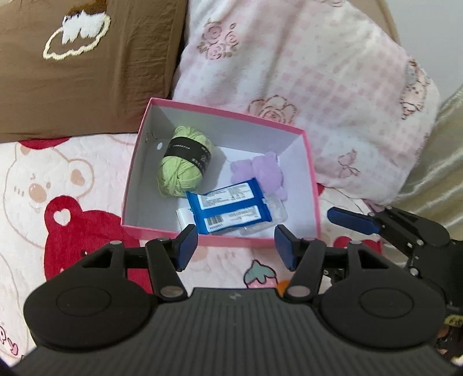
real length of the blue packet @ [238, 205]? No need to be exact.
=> 119 mm
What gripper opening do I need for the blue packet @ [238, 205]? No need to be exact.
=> 65 mm
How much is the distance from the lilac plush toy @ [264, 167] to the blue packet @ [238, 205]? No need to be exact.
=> 102 mm
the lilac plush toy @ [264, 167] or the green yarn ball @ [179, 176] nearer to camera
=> the green yarn ball
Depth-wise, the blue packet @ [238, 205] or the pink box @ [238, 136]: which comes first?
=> the blue packet
